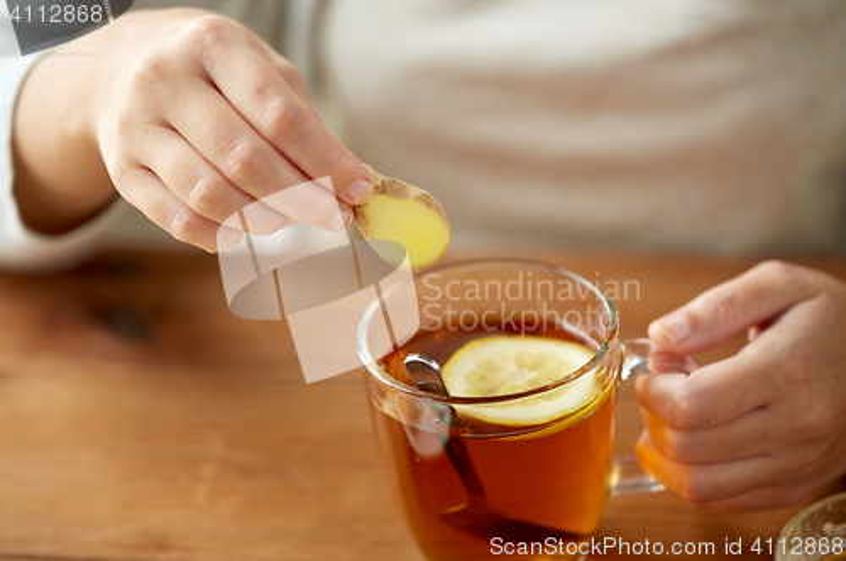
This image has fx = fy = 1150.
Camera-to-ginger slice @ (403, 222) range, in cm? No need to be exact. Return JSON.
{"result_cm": 36}
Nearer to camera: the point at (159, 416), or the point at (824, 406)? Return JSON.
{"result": "point at (824, 406)"}
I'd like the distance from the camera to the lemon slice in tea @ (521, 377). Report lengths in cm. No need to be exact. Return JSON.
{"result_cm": 39}
